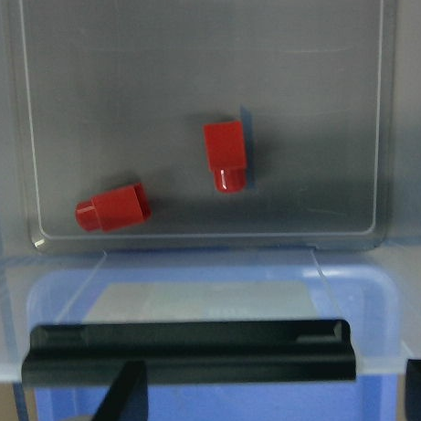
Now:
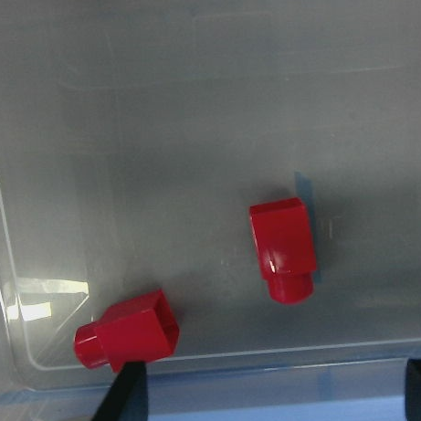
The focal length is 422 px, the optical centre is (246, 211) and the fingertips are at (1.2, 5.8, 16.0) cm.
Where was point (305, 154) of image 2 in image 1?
[248, 94]
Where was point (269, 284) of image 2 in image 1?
[215, 176]
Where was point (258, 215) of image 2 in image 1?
[210, 130]
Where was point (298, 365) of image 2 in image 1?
[235, 249]
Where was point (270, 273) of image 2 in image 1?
[215, 167]
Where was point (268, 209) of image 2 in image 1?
[217, 127]
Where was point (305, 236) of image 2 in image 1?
[240, 142]
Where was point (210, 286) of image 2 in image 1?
[174, 183]
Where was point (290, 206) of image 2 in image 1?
[233, 125]
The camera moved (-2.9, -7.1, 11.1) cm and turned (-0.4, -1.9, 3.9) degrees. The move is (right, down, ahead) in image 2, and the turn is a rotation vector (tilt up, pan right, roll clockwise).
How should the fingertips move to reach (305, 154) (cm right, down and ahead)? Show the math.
Match in image 1: (248, 94)
Lens distortion: small
Without the rotation = (248, 94) rotated by (0.4, 1.9, -3.9) degrees = (254, 90)
Shift in y = 90 - 154 = -64 px
Pixels from centre = 90 - 211 = -121 px
Depth = (focal length · move down - pixels from centre · move ahead) / shift = (422 · (-7.1) - (-121) · 11.1) / (-64) = (-2996.2 - (-1343.1)) / (-64) = -1653.1 / (-64) = 25.8 cm
Right of the camera = (x - centre x) · depth / focal length = (305 - 246) · 25.8 / 422 = 3.6 cm
Down from the camera = (y - centre y) · depth / focal length = (154 - 211) · 25.8 / 422 = -3.5 cm
Offset = (right, down, depth) - fingertips = (3.6, -3.5, 25.8) - (1.2, 5.8, 16.0) = (2.4, -9.3, 9.8) cm
Between the fingers? no
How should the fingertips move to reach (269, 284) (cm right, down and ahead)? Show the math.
Match in image 1: (215, 176)
Lens distortion: small
Without the rotation = (215, 176) rotated by (0.4, 1.9, -3.9) degrees = (227, 175)
Shift in y = 175 - 284 = -109 px
Pixels from centre = 175 - 211 = -36 px
Depth = (focal length · move down - pixels from centre · move ahead) / shift = (422 · (-7.1) - (-36) · 11.1) / (-109) = (-2996.2 - (-399.6)) / (-109) = -2596.6 / (-109) = 23.8 cm
Right of the camera = (x - centre x) · depth / focal length = (269 - 246) · 23.8 / 422 = 1.3 cm
Down from the camera = (y - centre y) · depth / focal length = (284 - 211) · 23.8 / 422 = 4.1 cm
Offset = (right, down, depth) - fingertips = (1.3, 4.1, 23.8) - (1.2, 5.8, 16.0) = (0.1, -1.7, 7.8) cm
Between the fingers? no
